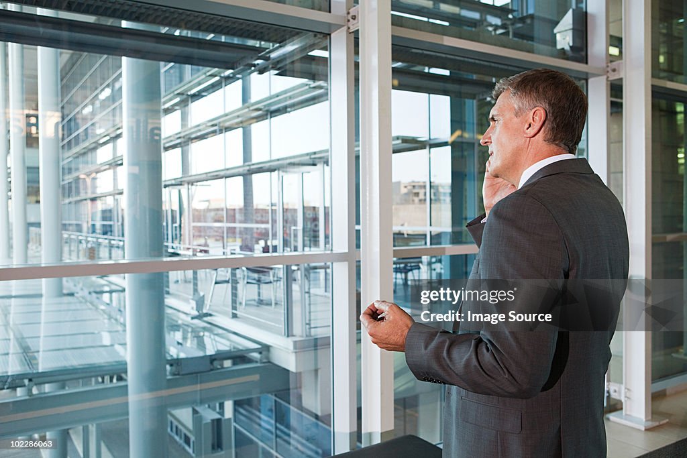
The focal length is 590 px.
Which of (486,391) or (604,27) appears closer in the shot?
(486,391)

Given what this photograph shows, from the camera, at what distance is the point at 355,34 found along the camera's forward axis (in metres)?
2.66

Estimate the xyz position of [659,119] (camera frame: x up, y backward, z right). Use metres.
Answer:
(0.70, -3.72, 2.01)

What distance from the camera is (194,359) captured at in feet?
8.27

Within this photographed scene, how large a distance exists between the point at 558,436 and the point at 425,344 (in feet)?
1.28

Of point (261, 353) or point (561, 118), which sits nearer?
point (561, 118)

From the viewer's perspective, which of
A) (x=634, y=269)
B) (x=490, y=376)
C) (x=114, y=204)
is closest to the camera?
(x=490, y=376)

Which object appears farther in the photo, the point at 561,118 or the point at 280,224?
the point at 280,224

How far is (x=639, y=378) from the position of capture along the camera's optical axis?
3.42 metres

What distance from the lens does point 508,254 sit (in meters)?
1.16

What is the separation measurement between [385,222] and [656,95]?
7.42 ft

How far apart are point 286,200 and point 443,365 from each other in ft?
5.25

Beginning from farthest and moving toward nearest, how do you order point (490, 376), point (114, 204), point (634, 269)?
point (634, 269)
point (114, 204)
point (490, 376)

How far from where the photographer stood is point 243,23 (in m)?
2.55

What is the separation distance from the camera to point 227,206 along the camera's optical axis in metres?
2.58

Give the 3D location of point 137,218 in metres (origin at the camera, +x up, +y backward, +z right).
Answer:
(0.04, -2.38, -0.84)

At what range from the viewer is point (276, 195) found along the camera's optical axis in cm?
267

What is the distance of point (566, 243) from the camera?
1.18 meters

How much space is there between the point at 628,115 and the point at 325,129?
1.86m

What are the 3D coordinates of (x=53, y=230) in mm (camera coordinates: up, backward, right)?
(-5, -2219, -1098)

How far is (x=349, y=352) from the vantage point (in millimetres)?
2699

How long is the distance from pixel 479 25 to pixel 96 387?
2.57m

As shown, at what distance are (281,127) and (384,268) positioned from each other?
796mm
